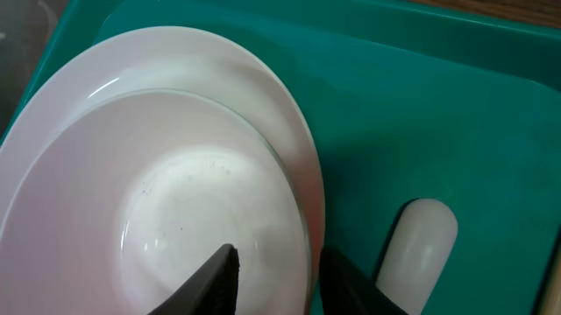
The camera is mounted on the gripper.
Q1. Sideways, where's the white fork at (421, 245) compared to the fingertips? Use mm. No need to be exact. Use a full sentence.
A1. For the fingers to line up with the white fork at (421, 245), the hand should shift 57 mm to the right.

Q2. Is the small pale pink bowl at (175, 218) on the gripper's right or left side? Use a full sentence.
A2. Compared with the jaws, the small pale pink bowl at (175, 218) is off to the left.

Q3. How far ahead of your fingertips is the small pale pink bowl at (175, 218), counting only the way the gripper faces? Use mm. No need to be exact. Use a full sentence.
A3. The fingertips would draw even with the small pale pink bowl at (175, 218) after a forward move of 38 mm.

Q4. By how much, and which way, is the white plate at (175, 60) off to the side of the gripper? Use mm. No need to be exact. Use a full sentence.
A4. The sideways correction needed to align the end effector with the white plate at (175, 60) is 55 mm to the left.

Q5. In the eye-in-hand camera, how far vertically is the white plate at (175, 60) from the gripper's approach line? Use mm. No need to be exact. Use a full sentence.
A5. The up/down move of the end effector in its own frame that lines it up with the white plate at (175, 60) is 55 mm up.

